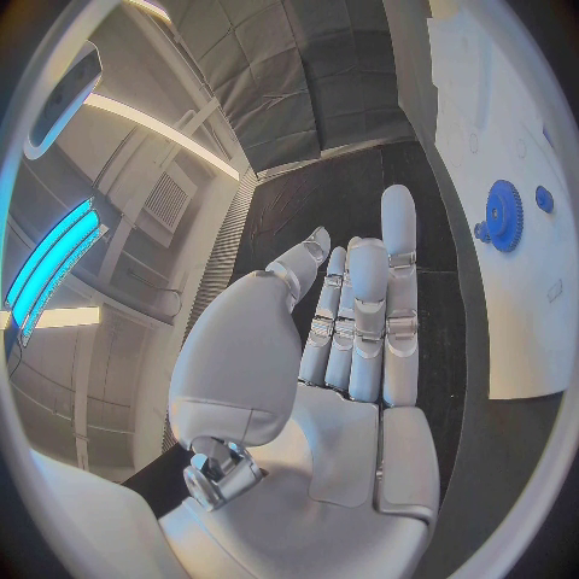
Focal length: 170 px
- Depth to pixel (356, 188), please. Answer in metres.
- Estimated at 0.872 metres.
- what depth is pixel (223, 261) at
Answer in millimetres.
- Estimated at 1240 millimetres.
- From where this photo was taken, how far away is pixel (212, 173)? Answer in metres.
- 1.961 metres or so.
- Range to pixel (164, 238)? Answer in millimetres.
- Roughly 1511 millimetres.
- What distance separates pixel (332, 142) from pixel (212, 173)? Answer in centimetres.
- My estimate is 177.5 centimetres.
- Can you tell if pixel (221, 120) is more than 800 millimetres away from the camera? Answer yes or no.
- yes
